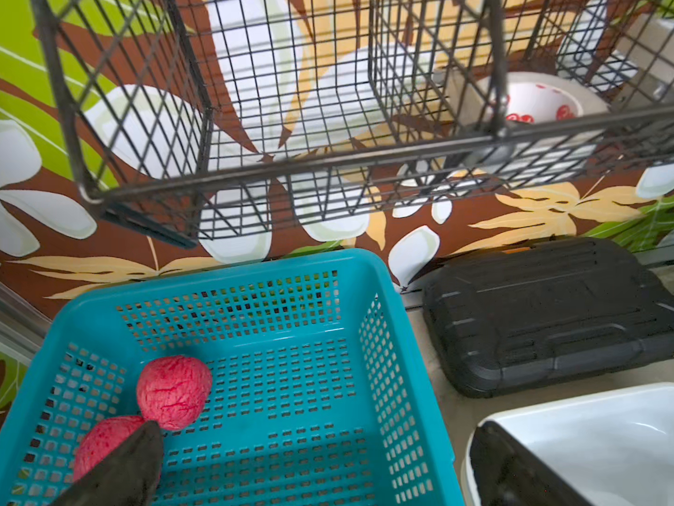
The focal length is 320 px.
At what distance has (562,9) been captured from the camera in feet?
0.780

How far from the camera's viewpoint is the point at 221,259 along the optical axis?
1.162 feet

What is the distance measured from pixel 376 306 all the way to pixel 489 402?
15.7 cm

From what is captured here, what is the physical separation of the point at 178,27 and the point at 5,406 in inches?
16.80

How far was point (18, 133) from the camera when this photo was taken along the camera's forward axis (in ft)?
0.726

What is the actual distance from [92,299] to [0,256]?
0.089m

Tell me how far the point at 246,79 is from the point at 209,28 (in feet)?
0.117

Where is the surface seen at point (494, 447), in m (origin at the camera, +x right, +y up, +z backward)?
(0.042, -0.049, -0.087)

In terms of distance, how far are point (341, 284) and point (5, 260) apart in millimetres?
344

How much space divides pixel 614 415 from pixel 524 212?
0.209m

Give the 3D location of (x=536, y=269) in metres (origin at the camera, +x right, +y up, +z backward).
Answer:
(0.228, -0.018, -0.378)

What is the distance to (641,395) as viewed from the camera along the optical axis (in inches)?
11.56

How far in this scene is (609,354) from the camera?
1.041 ft

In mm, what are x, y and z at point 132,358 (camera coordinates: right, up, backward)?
(-252, -122, -372)

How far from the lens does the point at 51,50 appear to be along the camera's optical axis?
0.237ft

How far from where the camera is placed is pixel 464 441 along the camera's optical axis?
1.069ft

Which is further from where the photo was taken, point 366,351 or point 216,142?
point 366,351

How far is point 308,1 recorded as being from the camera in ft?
0.655

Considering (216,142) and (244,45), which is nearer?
(244,45)

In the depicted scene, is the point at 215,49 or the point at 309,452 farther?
the point at 309,452

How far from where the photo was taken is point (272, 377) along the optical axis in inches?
14.51

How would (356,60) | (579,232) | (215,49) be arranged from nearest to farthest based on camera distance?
(215,49) < (356,60) < (579,232)

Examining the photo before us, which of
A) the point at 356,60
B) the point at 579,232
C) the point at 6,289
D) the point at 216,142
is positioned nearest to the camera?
the point at 356,60
